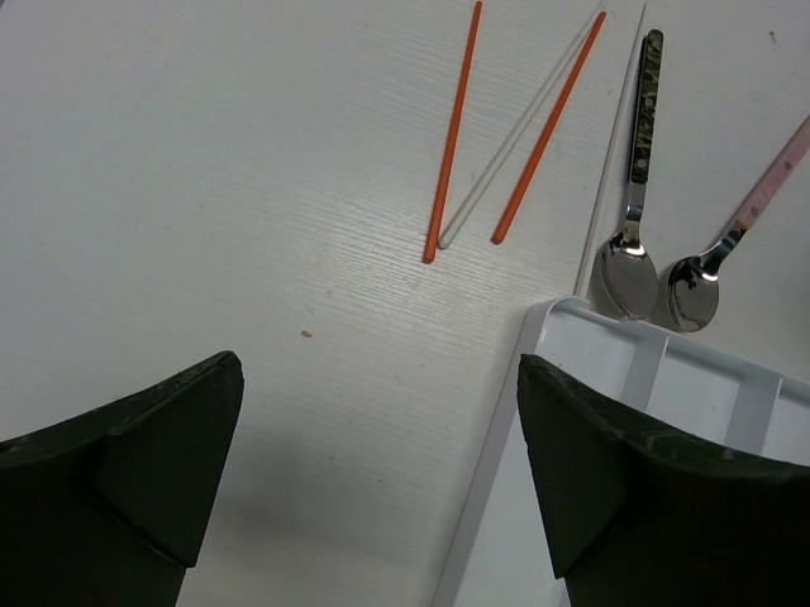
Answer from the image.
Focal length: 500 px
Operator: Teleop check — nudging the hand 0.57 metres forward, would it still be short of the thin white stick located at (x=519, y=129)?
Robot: No.
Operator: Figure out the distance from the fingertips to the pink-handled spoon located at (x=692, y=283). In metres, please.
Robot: 0.27
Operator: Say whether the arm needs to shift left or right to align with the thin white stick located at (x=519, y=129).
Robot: right
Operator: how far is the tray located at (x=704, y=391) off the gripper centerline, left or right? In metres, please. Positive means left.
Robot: -0.22
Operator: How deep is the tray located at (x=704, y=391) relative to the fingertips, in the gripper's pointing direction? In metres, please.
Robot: 0.09
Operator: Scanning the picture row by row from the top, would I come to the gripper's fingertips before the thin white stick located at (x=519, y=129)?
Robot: No.
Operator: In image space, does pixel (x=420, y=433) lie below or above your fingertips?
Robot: Below.
